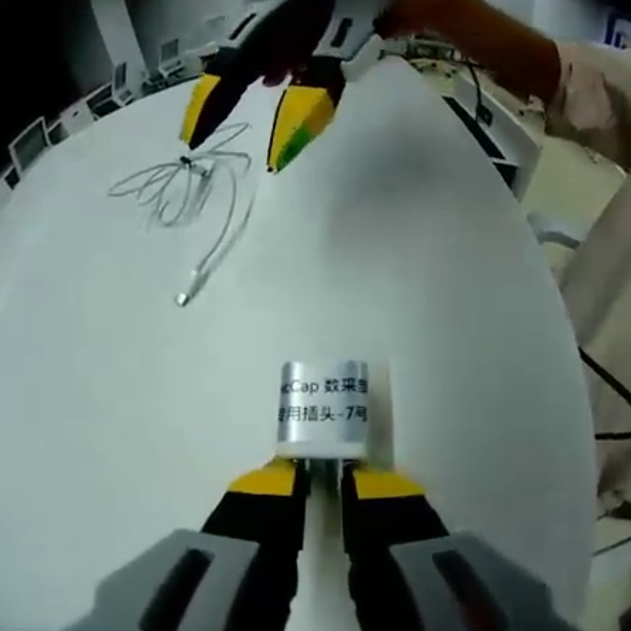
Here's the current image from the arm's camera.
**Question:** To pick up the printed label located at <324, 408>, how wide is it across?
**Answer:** Around 0.034 meters

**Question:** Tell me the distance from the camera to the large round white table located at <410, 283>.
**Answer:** Around 0.171 meters

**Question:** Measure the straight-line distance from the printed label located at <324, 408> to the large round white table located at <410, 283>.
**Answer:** Around 0.097 meters

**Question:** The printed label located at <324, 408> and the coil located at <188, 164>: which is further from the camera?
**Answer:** The coil

